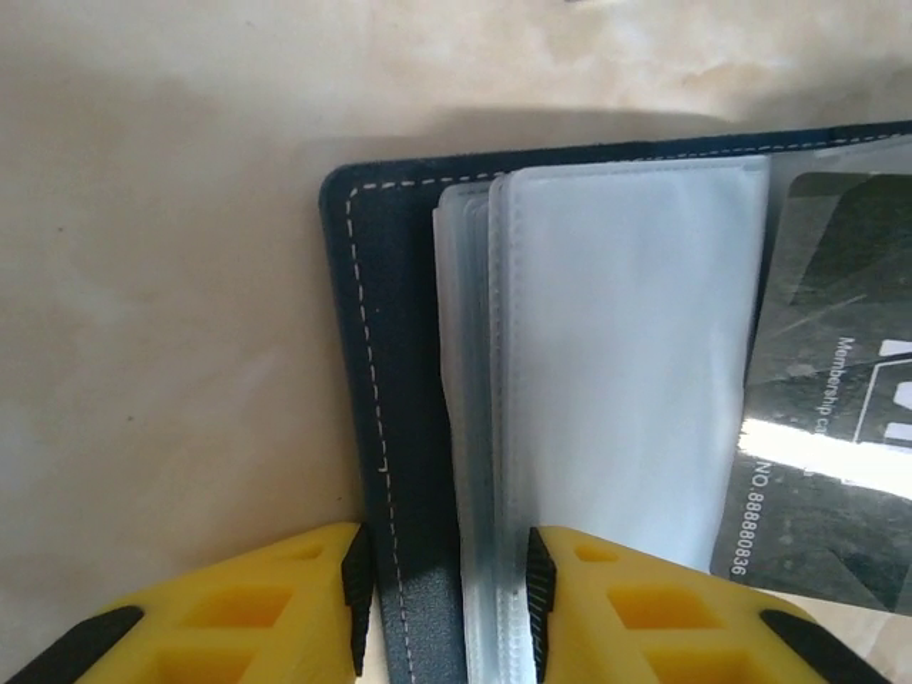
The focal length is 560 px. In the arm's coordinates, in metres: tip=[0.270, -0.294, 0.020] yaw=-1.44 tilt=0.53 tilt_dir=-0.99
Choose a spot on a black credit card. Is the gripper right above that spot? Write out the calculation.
Black credit card: at (818, 505)
Where the gripper would land: (451, 551)
Error right in the picture ≈ 0.071 m
Error up in the picture ≈ 0.000 m
Picture right, in the arm's axes = (cos(yaw), sin(yaw)) = (cos(-1.44), sin(-1.44)) = (0.130, -0.991)
Picture up, in the arm's axes = (-sin(yaw), cos(yaw)) = (0.991, 0.130)
Move = error right × picture right + error up × picture up = 0.071 × (0.130, -0.991) + 0.000 × (0.991, 0.130) = (0.009, -0.070) m
Target = tip + move = (0.270, -0.294) + (0.009, -0.070) = (0.279, -0.364) m
Distance to move = √(0.009² + (-0.070)²) = 0.071 m
Lined up (within 0.02 m)? 0.071 ≥ 0.02, so no
